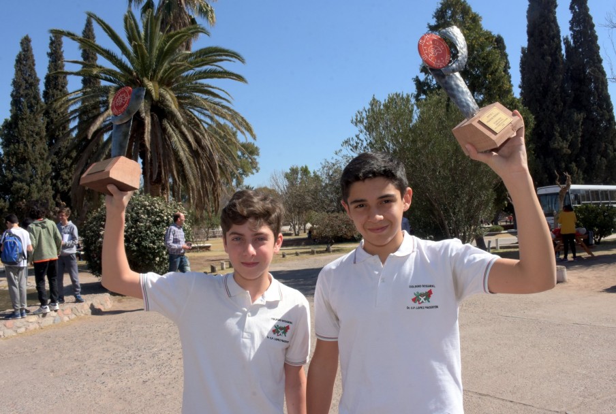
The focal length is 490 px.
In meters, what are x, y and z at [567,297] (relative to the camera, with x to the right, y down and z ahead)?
(4.83, 1.69, 9.05)

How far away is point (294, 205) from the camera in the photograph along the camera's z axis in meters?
44.4

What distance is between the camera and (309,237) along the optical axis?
35094 millimetres

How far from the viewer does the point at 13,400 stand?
15.9ft

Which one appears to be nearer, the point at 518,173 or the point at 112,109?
the point at 518,173

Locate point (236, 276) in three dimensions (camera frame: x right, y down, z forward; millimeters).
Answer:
(-325, 319, 2221)

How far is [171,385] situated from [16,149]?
2609 centimetres

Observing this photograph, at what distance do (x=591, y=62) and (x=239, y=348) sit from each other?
3611cm

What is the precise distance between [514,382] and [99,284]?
11470mm

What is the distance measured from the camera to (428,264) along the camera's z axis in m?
1.93

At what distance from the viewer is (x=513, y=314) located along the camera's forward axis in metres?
7.64

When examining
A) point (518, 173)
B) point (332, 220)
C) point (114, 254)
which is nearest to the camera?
point (518, 173)

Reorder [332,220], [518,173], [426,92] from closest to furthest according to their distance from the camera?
[518,173]
[426,92]
[332,220]

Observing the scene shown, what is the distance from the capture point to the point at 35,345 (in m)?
6.99

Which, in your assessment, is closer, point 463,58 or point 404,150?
point 463,58

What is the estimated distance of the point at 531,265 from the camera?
1.67 metres

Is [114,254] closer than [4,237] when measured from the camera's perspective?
Yes

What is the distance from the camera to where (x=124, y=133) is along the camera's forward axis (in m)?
2.08

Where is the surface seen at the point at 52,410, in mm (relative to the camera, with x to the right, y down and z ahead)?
(-2389, 1899, 4539)

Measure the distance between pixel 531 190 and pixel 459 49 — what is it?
0.67 m

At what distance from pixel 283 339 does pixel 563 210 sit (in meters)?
15.0

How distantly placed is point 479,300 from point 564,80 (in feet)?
92.5

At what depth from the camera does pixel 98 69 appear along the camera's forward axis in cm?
1464
